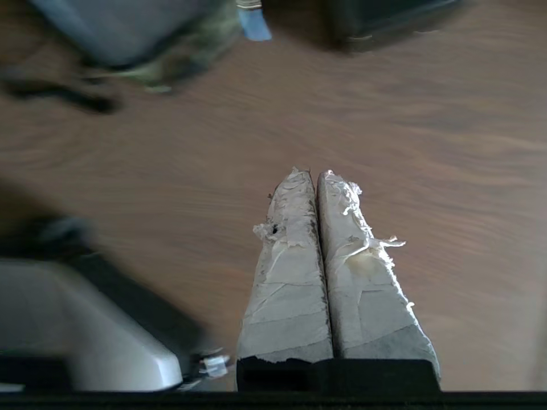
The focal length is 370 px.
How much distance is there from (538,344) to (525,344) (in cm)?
2.4

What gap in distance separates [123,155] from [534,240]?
0.696 metres

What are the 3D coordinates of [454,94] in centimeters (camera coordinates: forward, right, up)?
(57.0, 28.6, 17.5)

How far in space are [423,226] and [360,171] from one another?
0.460 ft

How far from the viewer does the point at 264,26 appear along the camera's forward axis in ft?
1.830

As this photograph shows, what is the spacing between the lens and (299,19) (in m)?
0.563

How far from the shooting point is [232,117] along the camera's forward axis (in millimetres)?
585

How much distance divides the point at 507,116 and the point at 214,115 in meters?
0.470

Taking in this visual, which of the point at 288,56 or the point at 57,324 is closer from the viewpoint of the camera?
the point at 57,324

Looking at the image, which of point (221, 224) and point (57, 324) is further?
point (221, 224)

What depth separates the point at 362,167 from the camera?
58.9 centimetres

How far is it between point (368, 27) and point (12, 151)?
57.8 centimetres

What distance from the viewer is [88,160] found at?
23.53 inches

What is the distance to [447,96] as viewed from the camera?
1.872ft

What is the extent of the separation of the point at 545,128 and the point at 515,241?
188 mm

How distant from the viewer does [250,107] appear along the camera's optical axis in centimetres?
58.2

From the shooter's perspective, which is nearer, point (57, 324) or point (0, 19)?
point (57, 324)

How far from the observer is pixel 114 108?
0.587 metres

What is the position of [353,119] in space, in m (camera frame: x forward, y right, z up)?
(0.580, 0.127, 0.136)

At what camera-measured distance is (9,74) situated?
22.95 inches

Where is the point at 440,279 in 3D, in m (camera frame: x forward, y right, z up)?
(0.610, 0.282, -0.127)
